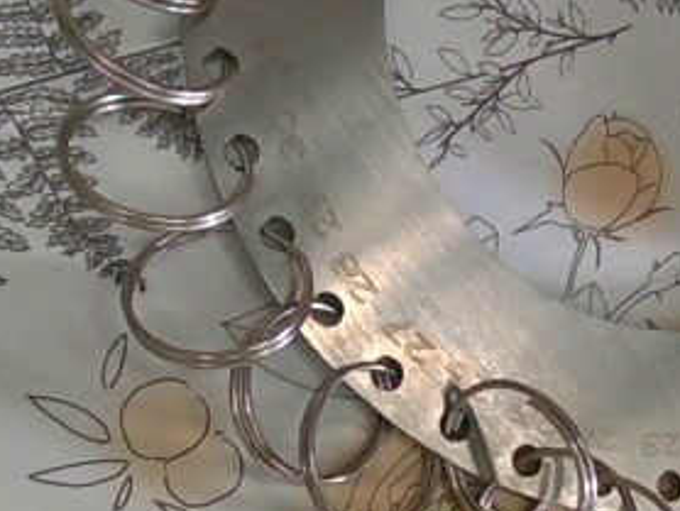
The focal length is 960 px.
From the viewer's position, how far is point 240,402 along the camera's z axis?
123 mm

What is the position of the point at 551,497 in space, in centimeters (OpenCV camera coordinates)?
(2.9, 3.3, 12.7)

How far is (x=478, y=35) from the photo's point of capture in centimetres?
13.9

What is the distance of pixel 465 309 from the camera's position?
130 millimetres

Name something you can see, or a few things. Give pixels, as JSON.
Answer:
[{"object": "keyring", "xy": [302, 96]}]

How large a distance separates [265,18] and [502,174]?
3.9 centimetres

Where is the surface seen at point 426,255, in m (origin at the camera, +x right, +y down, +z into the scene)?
(0.012, 0.000, 0.131)

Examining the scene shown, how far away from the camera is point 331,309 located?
127mm

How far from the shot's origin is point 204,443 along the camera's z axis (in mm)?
121

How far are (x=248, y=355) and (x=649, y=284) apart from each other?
2.36 inches

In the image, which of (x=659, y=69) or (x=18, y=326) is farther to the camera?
(x=659, y=69)

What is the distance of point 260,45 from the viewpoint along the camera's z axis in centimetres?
13.1

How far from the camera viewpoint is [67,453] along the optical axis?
0.387 ft

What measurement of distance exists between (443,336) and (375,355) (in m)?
0.010

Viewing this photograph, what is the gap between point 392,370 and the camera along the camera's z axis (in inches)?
4.96
